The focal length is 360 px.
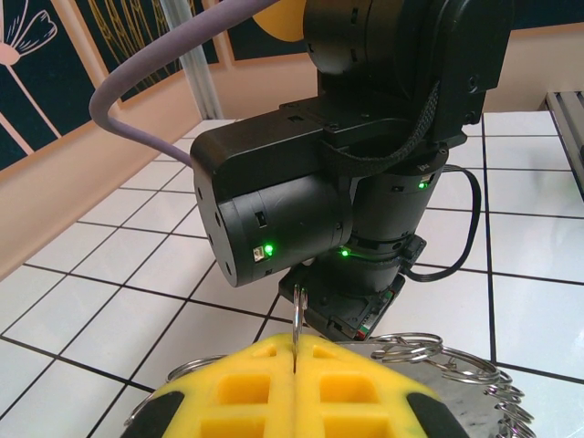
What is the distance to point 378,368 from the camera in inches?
2.90

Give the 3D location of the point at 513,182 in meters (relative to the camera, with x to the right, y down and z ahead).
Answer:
(0.284, -0.049, 0.456)

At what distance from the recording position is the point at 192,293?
407 mm

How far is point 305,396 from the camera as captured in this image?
0.064m

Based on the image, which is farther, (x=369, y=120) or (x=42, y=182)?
(x=42, y=182)

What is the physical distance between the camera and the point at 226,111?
0.925m

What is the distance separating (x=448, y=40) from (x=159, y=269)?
0.415 m

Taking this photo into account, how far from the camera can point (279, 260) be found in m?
0.151

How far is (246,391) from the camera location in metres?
0.074

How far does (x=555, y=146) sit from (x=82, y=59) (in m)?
0.763

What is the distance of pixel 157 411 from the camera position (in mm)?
59

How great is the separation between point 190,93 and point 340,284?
0.785 m

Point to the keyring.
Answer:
[297, 310]

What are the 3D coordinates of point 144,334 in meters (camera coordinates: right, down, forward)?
(-0.151, 0.118, 0.373)

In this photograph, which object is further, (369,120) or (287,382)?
(369,120)

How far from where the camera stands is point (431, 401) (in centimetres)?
6.2

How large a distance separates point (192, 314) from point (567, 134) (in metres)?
0.572

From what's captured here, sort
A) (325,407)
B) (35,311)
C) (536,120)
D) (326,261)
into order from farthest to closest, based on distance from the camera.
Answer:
(536,120) > (35,311) > (326,261) > (325,407)
